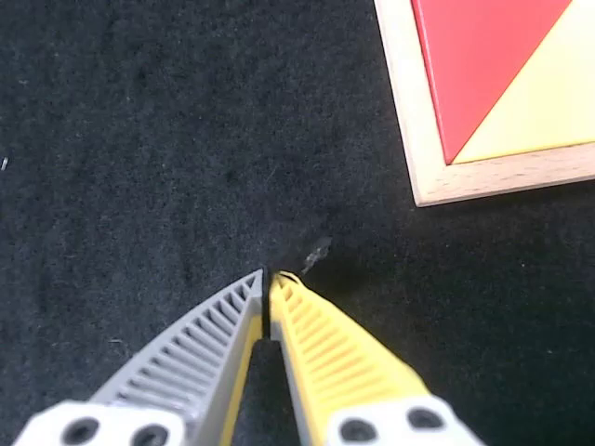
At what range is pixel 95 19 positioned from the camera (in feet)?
0.51

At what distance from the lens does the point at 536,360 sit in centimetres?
12.4

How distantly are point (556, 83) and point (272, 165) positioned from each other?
9.2cm

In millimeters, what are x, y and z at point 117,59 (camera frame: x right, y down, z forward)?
(-60, -56, 151)

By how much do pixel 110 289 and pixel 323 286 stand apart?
0.07 meters

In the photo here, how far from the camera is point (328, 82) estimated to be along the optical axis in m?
0.14

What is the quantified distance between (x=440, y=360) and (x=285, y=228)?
0.06 m

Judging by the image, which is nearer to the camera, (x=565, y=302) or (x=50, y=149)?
(x=565, y=302)

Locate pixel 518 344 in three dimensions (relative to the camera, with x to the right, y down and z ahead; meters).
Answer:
(0.068, 0.037, 0.125)

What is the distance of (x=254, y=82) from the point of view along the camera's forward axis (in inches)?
5.66

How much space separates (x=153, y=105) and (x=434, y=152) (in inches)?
3.76

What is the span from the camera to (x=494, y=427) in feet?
0.41

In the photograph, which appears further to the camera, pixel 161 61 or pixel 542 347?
pixel 161 61

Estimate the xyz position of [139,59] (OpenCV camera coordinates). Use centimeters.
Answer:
(-5.2, -5.6, 15.0)

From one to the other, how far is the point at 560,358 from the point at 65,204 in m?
0.16

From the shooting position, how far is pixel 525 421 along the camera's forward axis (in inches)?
4.86

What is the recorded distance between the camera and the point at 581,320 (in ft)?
0.41

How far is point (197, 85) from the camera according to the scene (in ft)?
0.48

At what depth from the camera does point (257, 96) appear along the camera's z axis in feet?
0.47

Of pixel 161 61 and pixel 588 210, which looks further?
pixel 161 61

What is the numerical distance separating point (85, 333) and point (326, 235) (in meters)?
0.09
